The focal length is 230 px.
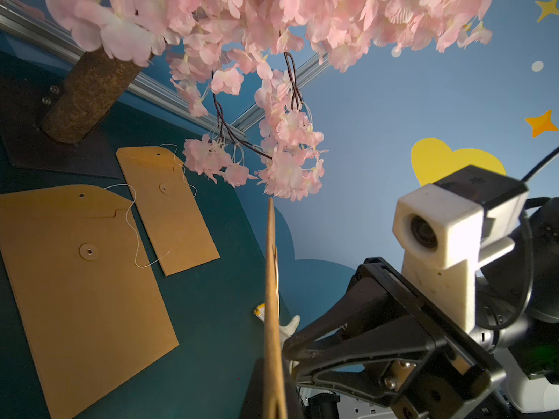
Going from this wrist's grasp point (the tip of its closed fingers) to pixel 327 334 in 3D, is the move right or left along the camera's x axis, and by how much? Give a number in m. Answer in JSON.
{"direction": "right", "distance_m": 0.040}

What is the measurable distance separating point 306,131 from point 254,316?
0.433m

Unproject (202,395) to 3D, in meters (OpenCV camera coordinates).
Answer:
(-0.126, 0.285, 0.358)

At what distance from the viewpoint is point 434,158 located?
0.659 m

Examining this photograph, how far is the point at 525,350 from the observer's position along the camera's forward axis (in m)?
0.181

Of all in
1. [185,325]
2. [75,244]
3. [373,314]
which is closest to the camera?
[373,314]

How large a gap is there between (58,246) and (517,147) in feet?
3.029

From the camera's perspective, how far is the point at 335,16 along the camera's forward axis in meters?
0.227

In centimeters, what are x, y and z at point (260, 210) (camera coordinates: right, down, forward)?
(-6.5, 0.7, 78.5)

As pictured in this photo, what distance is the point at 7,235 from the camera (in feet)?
0.790

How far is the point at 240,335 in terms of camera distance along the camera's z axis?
1.633ft

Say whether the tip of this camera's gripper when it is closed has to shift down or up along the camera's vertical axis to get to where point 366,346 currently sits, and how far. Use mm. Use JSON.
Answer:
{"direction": "down", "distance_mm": 21}

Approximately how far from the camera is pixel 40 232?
0.267m

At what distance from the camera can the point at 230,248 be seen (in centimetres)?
60.4

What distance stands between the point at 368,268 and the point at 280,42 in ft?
0.723

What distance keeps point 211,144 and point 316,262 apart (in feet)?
1.851

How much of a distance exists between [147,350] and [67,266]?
14.8 cm

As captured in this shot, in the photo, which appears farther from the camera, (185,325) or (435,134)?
(435,134)

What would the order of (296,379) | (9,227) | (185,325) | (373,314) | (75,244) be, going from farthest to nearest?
1. (185,325)
2. (75,244)
3. (9,227)
4. (373,314)
5. (296,379)

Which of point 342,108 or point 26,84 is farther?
point 342,108

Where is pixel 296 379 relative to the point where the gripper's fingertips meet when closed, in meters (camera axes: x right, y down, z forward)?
(0.014, 0.041, 0.047)

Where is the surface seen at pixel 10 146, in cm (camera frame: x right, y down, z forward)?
(-33.5, -7.4, 28.3)

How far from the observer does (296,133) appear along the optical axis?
33.4cm

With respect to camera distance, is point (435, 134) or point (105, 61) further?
point (435, 134)

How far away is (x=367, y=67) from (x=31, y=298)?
832 mm

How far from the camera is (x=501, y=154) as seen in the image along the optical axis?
2.011ft

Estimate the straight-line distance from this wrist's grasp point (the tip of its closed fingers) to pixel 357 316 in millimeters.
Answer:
93
